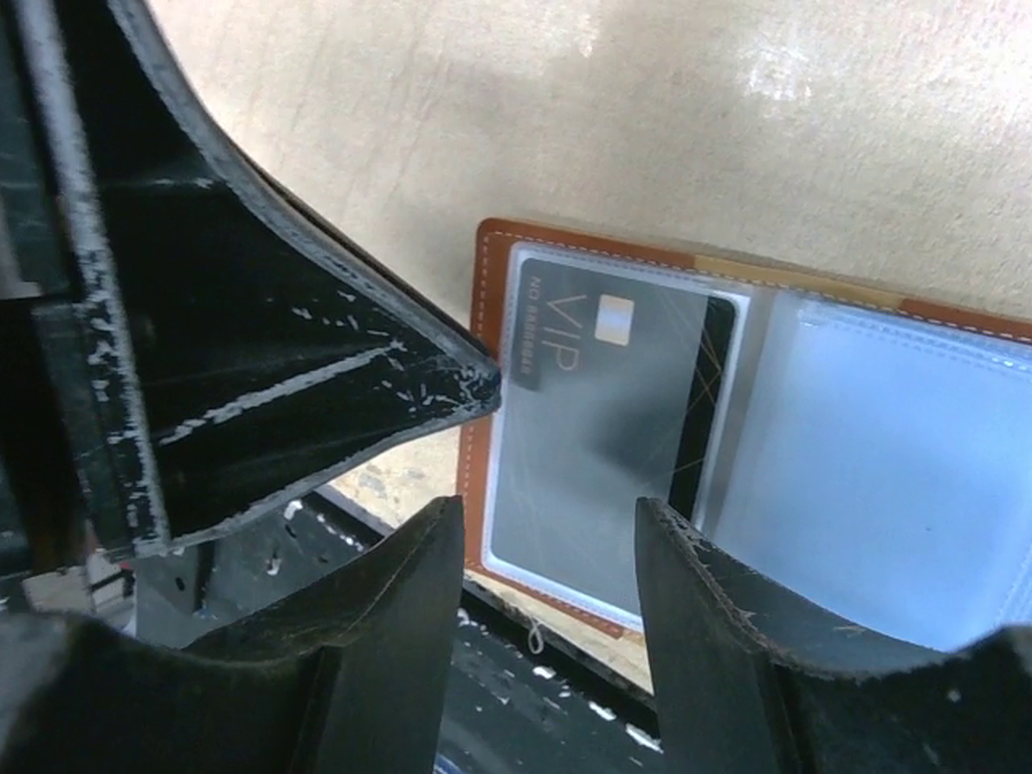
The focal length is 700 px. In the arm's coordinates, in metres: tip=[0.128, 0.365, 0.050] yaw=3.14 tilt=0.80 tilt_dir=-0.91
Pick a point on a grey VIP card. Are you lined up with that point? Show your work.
Grey VIP card: at (615, 350)
Spot straight below the gripper: (618, 478)
Error right in the image ≈ 0.000 m
Error up in the image ≈ 0.033 m
Image right, in the arm's axes = (cos(yaw), sin(yaw)) = (cos(3.14), sin(3.14)) = (-1.000, 0.002)
Image up, in the arm's axes = (-sin(yaw), cos(yaw)) = (-0.002, -1.000)
Move = error right * image right + error up * image up = 0.000 * (-1.000, 0.002) + 0.033 * (-0.002, -1.000) = (0.000, -0.033) m
Goal = tip + move = (0.128, 0.365) + (0.000, -0.033) = (0.128, 0.332) m
Length of the move = sqrt(0.000^2 + (-0.033)^2) = 0.033 m
Lined up (within 0.02 m)? 0.033 >= 0.02, so no
